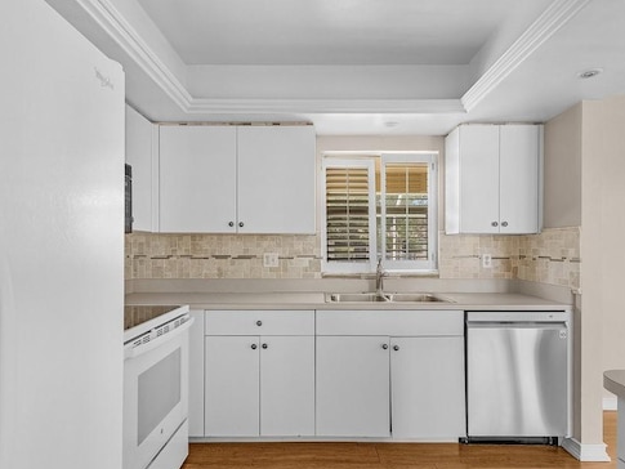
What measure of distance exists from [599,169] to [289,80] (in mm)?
1994

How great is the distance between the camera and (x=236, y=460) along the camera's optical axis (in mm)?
2746

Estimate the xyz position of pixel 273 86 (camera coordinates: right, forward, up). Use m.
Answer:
(-0.25, 3.21, 0.97)

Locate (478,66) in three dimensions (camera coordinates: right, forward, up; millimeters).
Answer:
(1015, 2914, 1024)

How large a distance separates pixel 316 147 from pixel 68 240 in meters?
2.81

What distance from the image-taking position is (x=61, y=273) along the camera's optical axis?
3.03 feet

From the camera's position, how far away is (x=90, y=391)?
1.04m

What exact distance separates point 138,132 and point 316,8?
135 cm

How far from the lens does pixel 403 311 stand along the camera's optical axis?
2.93 metres

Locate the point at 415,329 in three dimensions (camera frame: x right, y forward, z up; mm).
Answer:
(634, 2922, -581)

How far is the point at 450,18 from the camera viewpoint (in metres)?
2.54

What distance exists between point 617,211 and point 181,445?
10.3 ft

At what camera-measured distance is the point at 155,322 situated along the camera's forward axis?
218 centimetres

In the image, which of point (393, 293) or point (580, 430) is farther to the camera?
point (393, 293)

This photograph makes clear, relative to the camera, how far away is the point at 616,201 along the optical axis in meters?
3.17

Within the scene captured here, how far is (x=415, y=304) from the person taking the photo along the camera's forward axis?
2.92 meters

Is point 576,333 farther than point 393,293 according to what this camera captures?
No

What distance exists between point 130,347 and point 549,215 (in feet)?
8.68

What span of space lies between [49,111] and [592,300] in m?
2.89

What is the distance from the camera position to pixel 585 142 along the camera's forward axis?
9.07 ft

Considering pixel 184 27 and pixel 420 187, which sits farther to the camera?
pixel 420 187
